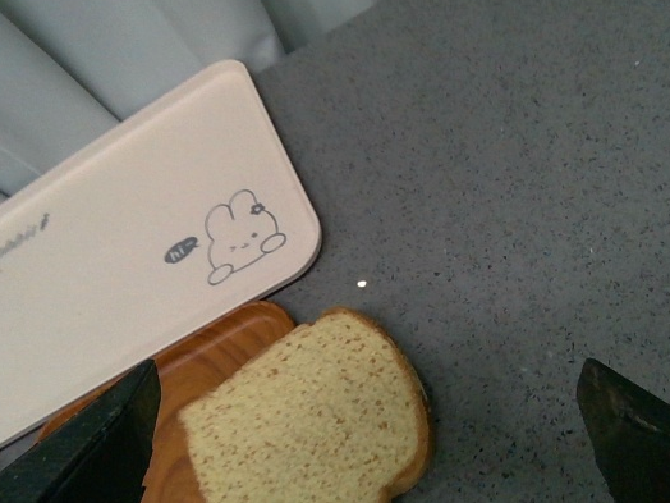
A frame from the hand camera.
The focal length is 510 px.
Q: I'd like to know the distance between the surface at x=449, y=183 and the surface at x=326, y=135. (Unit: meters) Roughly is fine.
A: 0.12 m
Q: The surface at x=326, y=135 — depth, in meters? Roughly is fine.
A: 0.41 m
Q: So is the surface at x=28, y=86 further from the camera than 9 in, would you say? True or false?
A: true
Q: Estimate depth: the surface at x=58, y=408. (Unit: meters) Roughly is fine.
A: 0.36 m
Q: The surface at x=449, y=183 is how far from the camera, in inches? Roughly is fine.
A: 14 in
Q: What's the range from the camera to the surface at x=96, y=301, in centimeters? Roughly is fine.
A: 42 cm
